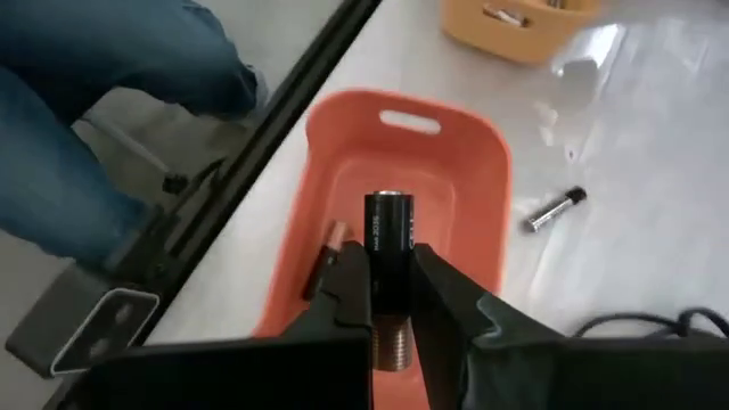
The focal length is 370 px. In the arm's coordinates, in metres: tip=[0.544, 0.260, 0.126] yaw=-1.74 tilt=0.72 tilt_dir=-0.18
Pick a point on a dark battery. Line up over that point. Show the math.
Dark battery: at (383, 232)
Going straight down, the gripper lands at: (379, 306)
Error right in the image ~ -0.005 m
Error up in the image ~ 0.006 m
Image right, in the arm's axes = (cos(yaw), sin(yaw)) = (cos(-1.74), sin(-1.74)) = (-0.168, -0.986)
Image up, in the arm's axes = (-sin(yaw), cos(yaw)) = (0.986, -0.168)
Move = error right * image right + error up * image up = -0.005 * (-0.168, -0.986) + 0.006 * (0.986, -0.168) = (0.007, 0.004) m
Goal = tip + move = (0.544, 0.260) + (0.007, 0.004) = (0.551, 0.264) m
Distance to move = sqrt(0.007**2 + 0.004**2) = 0.008 m
Already lined up (within 0.02 m)? 0.008 < 0.02, so yes
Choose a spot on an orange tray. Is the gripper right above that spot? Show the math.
Orange tray: at (478, 160)
Going straight down, the gripper lands at: (379, 306)
Error right in the image ~ 0.054 m
Error up in the image ~ 0.074 m
Image right, in the arm's axes = (cos(yaw), sin(yaw)) = (cos(-1.74), sin(-1.74)) = (-0.168, -0.986)
Image up, in the arm's axes = (-sin(yaw), cos(yaw)) = (0.986, -0.168)
Move = error right * image right + error up * image up = 0.054 * (-0.168, -0.986) + 0.074 * (0.986, -0.168) = (0.064, -0.066) m
Goal = tip + move = (0.544, 0.260) + (0.064, -0.066) = (0.608, 0.194) m
Distance to move = sqrt(0.064**2 + (-0.066)**2) = 0.092 m
Lined up (within 0.02 m)? 0.092 >= 0.02, so no
